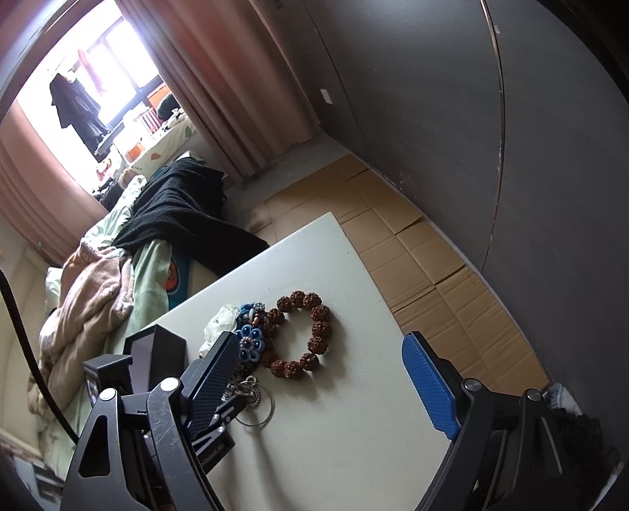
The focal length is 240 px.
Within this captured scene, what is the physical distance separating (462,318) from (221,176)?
1244 mm

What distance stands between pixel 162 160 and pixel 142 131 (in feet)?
2.747

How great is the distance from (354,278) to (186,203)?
2.779 feet

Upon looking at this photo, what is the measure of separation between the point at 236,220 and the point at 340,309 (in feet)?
4.067

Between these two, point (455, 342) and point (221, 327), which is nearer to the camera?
point (221, 327)

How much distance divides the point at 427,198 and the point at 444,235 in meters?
0.137

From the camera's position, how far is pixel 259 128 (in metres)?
1.317

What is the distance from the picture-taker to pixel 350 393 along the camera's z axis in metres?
0.196

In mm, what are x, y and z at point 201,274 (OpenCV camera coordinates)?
(-407, 14, 777)

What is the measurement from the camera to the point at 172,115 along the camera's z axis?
3.838 ft

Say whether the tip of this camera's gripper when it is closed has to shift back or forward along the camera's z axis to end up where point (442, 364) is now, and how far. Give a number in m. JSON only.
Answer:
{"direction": "back", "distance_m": 0.053}

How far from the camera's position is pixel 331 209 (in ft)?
3.433

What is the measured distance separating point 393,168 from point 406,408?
0.897 metres

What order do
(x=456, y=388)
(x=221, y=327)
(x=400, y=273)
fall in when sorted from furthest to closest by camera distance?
(x=400, y=273) > (x=221, y=327) > (x=456, y=388)

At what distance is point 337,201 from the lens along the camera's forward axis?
105.9 cm

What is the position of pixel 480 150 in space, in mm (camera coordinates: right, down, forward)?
(331, -244, 366)

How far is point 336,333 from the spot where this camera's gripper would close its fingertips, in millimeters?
110

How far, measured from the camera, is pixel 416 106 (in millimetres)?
474

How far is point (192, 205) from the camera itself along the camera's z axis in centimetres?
91.0

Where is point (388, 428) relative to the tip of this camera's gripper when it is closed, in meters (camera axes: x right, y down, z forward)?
(0.058, 0.095, 0.035)

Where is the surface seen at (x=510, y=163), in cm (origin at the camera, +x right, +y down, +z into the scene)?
(35.1, -19.5, 30.5)

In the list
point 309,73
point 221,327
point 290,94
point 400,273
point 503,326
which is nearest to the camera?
point 221,327

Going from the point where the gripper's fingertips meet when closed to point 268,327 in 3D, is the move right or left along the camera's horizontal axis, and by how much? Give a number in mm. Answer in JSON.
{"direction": "left", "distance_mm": 55}

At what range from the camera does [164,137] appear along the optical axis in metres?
1.208

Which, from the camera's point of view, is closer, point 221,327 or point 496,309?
point 221,327

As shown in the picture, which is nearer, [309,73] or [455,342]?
[455,342]

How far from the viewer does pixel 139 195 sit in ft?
3.222
